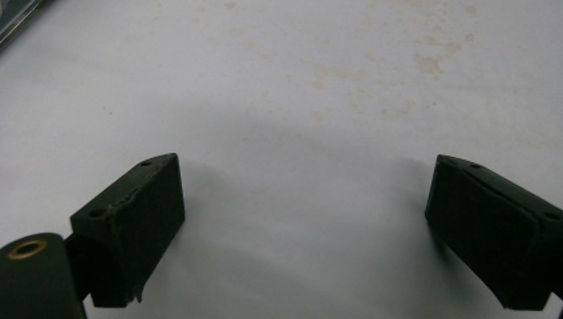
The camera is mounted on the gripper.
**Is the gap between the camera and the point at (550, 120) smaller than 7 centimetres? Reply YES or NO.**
NO

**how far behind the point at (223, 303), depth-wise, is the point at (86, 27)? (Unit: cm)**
5.1

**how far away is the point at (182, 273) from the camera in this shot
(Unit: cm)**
8.4

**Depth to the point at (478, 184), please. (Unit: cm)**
6.8

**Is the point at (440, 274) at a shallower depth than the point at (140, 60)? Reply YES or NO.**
YES

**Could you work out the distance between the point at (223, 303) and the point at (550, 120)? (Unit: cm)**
14.3

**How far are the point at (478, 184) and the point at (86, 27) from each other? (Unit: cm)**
17.1

